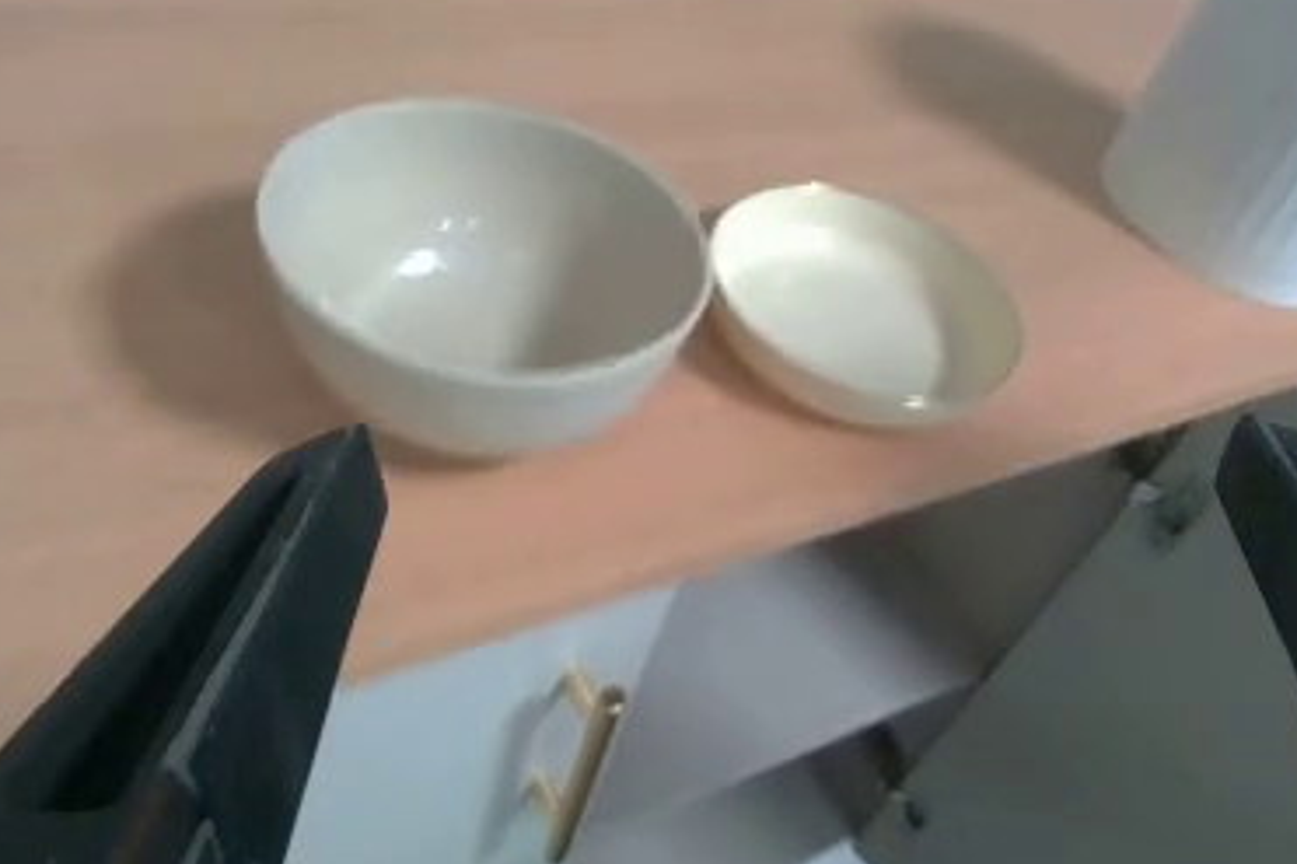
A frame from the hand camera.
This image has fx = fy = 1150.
Prompt: What's the actual width across the deeper bowl @ 484,267? Roughly is fine.
Response: 5 inches

Prompt: The deeper bowl @ 484,267 is how far from the camera? Roughly is fine.
Response: 17 inches

